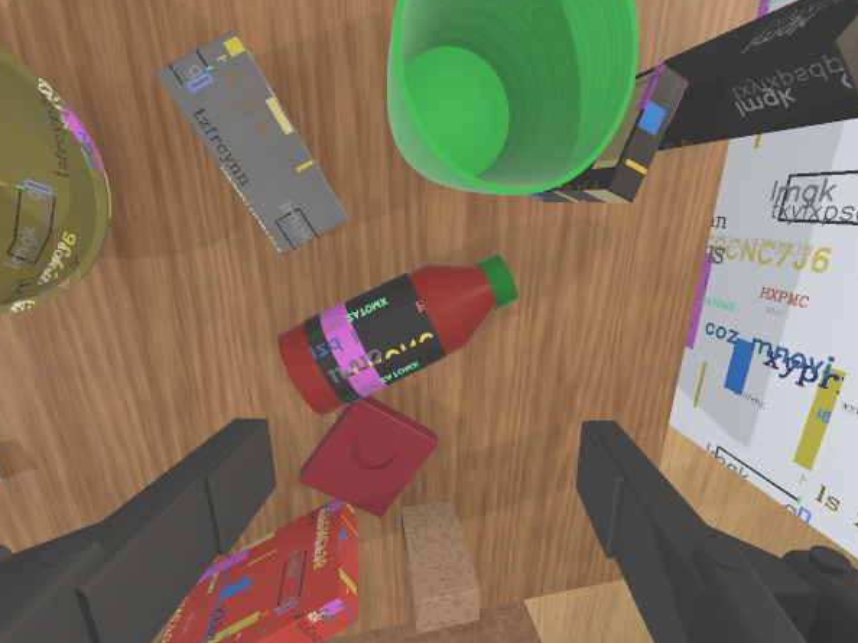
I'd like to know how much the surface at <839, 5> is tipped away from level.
90 degrees
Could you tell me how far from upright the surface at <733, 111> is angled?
0 degrees
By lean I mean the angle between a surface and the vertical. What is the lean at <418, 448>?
90 degrees
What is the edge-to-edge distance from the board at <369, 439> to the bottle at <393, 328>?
1 centimetre
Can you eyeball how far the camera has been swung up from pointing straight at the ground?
18 degrees
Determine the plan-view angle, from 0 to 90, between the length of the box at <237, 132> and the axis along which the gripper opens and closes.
62 degrees
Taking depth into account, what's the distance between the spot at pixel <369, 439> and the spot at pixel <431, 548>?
8 centimetres
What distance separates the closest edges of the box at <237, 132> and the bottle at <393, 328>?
4 centimetres
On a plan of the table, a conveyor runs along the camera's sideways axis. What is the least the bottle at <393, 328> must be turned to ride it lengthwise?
24 degrees
